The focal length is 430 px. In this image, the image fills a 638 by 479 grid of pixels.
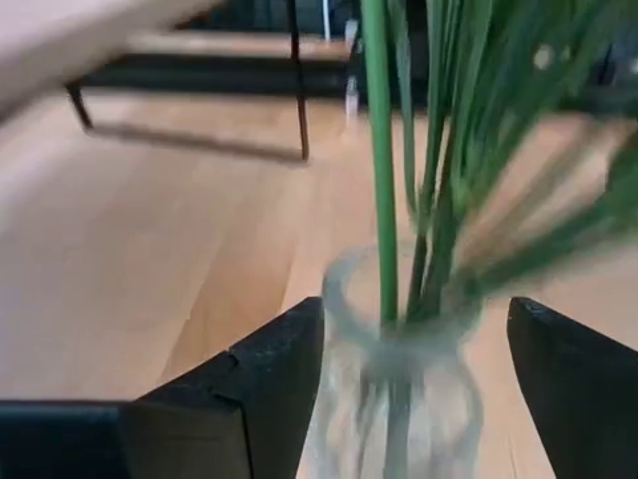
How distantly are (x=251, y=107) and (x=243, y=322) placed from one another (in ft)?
0.847

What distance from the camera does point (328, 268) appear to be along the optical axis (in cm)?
25.9

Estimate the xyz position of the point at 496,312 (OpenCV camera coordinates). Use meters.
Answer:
(0.098, 0.040, 0.227)

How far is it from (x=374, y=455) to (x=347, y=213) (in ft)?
0.531

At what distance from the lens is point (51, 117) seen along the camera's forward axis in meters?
0.425

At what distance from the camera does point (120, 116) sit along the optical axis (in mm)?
419

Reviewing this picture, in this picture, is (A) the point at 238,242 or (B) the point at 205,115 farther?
(B) the point at 205,115

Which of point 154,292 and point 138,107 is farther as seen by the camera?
point 138,107

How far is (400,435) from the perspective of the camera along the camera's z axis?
0.594 feet

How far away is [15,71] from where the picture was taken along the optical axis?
119mm

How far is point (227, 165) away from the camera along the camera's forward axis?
0.351 metres

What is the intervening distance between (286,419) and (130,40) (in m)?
0.139

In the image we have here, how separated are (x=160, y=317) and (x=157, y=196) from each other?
11.6 centimetres

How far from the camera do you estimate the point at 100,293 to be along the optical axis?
0.836ft

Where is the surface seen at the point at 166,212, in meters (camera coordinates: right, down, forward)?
(-0.103, -0.019, 0.308)

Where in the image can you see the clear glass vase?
[392,379]

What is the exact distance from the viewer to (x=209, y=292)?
0.251m

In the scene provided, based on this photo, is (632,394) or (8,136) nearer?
(632,394)
